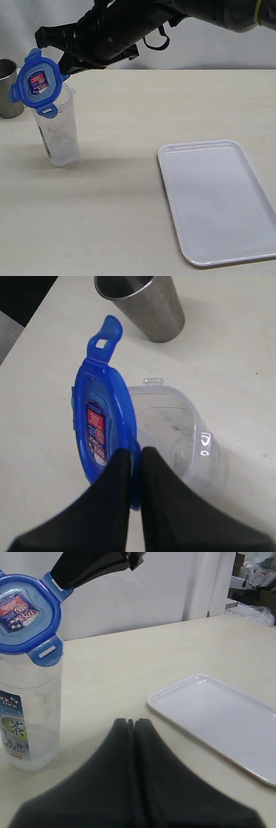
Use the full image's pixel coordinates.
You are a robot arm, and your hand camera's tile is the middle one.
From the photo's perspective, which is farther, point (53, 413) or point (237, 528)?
point (53, 413)

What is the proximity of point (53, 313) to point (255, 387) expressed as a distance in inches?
15.30

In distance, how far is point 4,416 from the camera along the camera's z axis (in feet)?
1.657

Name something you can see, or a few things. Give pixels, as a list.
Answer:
- lid (102,425)

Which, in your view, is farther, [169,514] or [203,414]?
[203,414]

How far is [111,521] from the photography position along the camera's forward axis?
0.064 m

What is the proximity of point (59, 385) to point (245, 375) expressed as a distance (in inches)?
11.34

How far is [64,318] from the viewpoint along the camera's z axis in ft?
1.684

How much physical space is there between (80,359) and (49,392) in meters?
0.078

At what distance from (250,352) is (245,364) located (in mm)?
17

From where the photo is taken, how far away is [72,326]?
1.631 feet

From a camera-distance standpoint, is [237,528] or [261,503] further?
[261,503]

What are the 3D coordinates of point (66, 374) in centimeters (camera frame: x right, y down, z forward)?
(-11.9, -6.6, 47.0)

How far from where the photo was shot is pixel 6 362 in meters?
0.548

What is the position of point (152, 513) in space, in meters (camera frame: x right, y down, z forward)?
(0.004, 0.027, 0.078)

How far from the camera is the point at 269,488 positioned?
0.304m

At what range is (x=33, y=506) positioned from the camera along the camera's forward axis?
1.383ft

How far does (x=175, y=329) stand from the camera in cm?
38.9
